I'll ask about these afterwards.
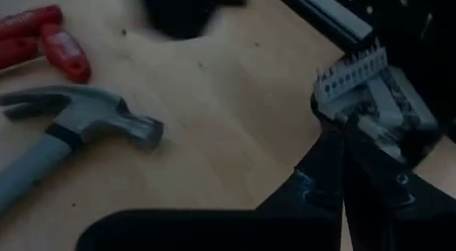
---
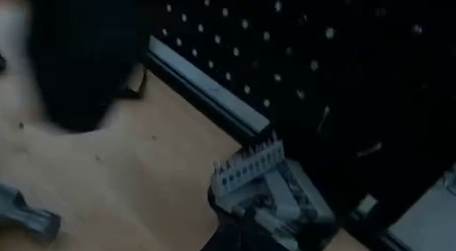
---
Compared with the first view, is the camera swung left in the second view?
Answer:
no
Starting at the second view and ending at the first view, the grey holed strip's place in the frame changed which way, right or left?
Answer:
right
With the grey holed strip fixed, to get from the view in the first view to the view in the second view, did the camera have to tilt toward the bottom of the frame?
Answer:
no
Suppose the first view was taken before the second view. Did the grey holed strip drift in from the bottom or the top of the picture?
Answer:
the top
